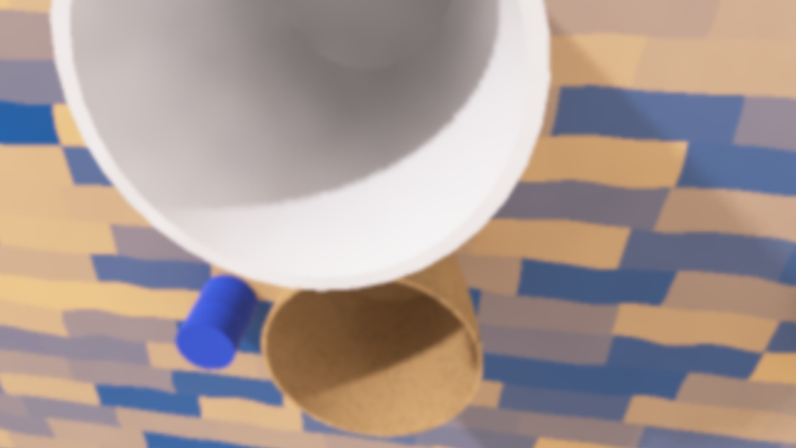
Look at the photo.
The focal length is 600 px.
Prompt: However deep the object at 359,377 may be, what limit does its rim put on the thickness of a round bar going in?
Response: 6.5 cm

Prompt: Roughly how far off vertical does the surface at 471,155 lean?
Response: 8 degrees

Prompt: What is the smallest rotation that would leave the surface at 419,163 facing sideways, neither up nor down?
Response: 7 degrees

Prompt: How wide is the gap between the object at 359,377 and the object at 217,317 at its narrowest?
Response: 3.0 cm

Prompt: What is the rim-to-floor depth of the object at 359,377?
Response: 5.7 cm

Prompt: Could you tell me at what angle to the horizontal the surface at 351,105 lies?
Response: 83 degrees

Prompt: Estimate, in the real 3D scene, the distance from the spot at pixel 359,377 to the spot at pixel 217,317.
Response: 5.8 cm

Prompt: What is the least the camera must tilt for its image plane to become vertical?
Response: 58 degrees

